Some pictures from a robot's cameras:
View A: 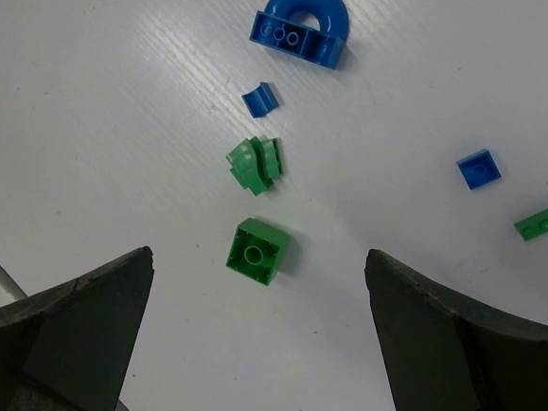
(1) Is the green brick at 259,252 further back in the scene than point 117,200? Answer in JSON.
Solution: {"answer": false}
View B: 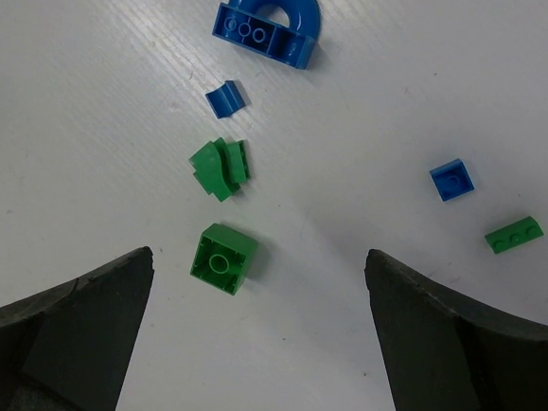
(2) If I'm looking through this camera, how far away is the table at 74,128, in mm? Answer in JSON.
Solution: {"answer_mm": 251}
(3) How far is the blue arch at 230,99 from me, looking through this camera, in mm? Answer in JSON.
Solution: {"answer_mm": 210}
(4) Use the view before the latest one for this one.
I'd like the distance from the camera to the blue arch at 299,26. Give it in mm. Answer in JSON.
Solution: {"answer_mm": 196}
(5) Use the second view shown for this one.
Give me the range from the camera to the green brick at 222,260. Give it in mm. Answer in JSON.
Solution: {"answer_mm": 233}
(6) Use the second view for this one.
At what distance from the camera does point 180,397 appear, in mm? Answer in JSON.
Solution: {"answer_mm": 304}
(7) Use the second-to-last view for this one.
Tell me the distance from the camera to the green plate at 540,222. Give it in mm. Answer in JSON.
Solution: {"answer_mm": 193}
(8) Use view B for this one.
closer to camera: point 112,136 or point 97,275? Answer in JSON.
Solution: {"answer": "point 97,275"}
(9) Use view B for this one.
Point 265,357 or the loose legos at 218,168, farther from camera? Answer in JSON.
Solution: {"answer": "point 265,357"}
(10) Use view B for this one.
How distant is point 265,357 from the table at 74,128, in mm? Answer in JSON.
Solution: {"answer_mm": 209}
